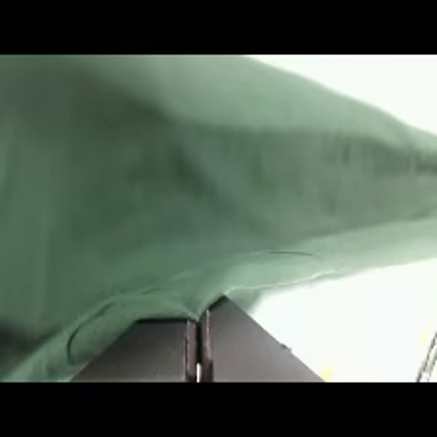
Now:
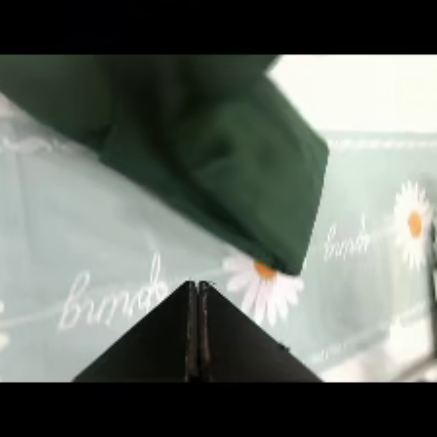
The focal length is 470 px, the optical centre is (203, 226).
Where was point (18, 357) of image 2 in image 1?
out of view
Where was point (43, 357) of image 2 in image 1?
out of view
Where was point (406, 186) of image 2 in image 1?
out of view
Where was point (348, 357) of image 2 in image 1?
out of view
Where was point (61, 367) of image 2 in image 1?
out of view
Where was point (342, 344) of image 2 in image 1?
out of view
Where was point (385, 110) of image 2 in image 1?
out of view
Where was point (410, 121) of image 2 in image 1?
out of view
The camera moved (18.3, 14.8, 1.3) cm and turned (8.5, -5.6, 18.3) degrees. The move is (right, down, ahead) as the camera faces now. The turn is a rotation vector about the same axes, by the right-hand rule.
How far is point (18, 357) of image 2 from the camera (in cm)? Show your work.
In image 1: out of view, so can't triangulate
Estimated depth ≈ 30.9 cm
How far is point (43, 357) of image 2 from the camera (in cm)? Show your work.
In image 1: out of view, so can't triangulate
Estimated depth ≈ 32.0 cm
